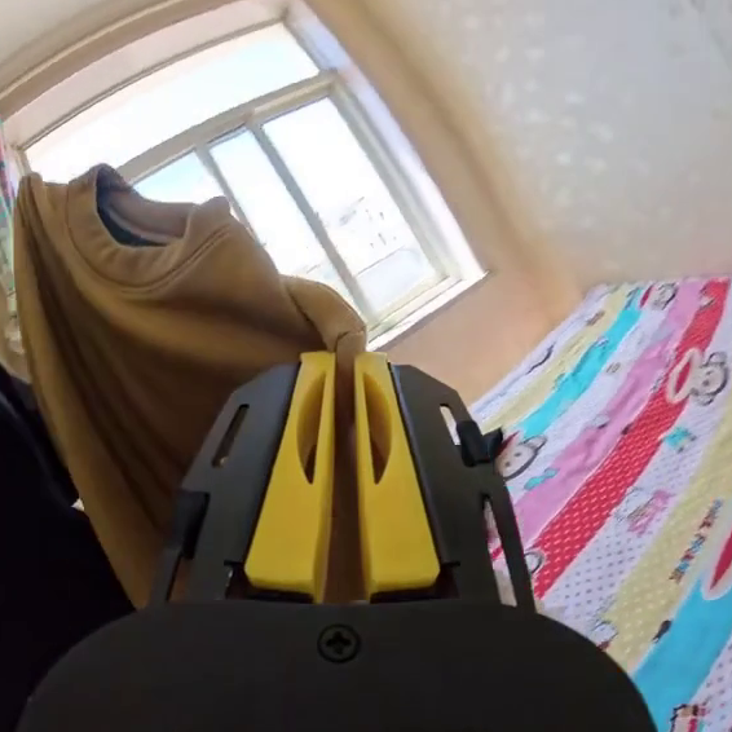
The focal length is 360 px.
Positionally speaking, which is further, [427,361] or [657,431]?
[427,361]

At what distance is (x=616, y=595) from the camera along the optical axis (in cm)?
49.6

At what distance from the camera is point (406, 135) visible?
1762 millimetres

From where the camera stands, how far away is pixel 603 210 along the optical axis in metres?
1.38

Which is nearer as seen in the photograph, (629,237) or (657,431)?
(657,431)

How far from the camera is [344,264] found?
189.4cm

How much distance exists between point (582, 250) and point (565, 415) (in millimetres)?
1049

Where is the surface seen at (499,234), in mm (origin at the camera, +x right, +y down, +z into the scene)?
(784, -752, 1944)

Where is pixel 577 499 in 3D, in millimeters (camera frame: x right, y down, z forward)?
(507, 314, 749)

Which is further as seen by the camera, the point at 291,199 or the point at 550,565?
the point at 291,199

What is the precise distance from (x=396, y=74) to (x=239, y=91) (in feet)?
3.13

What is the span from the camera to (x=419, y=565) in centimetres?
6.3

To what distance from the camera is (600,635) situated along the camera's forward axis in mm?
447

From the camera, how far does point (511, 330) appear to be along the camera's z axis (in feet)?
6.51

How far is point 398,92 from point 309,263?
45.09 inches

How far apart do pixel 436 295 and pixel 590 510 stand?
1.50 m

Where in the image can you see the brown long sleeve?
[144, 340]

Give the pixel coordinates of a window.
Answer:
(287,197)

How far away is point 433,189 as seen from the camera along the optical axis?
1.86 meters
